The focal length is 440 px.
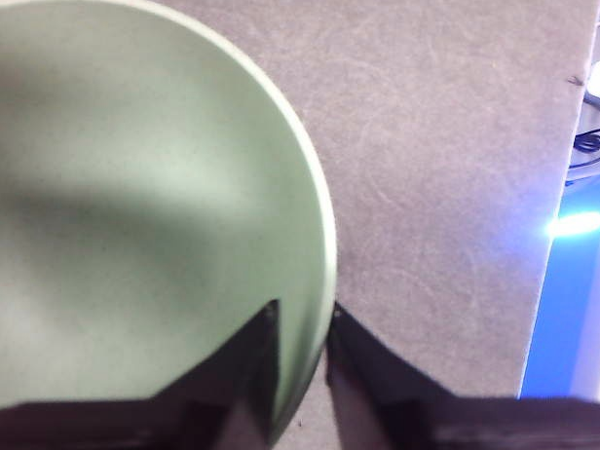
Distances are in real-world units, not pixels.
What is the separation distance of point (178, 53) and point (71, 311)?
0.109 m

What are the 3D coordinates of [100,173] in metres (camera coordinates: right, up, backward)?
(-0.075, 0.019, -0.168)

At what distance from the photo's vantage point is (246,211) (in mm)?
158

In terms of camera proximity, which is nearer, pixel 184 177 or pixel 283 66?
pixel 184 177

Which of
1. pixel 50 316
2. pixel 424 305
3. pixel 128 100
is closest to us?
pixel 128 100

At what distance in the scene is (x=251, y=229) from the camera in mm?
157

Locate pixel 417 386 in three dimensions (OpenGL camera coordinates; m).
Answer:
(0.022, -0.030, -0.082)

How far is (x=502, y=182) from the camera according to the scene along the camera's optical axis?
243 mm

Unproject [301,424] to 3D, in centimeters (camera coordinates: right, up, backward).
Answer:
(0.1, -10.4, -23.2)

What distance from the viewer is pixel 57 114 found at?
15.4cm

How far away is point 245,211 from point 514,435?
0.390 feet

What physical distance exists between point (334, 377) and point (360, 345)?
17 millimetres

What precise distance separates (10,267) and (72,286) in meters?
0.023

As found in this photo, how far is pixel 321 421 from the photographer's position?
0.762 ft

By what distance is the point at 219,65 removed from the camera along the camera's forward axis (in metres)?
0.130

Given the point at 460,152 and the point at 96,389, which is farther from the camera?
the point at 460,152

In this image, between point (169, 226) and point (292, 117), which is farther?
point (169, 226)

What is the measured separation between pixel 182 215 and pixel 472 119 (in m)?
0.168

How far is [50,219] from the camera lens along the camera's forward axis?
17.3cm

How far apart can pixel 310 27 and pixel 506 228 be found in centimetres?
15.4

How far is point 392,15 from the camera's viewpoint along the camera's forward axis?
0.817ft

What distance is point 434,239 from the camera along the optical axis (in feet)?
0.787

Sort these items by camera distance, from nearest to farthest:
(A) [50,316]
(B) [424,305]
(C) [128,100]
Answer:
(C) [128,100]
(A) [50,316]
(B) [424,305]
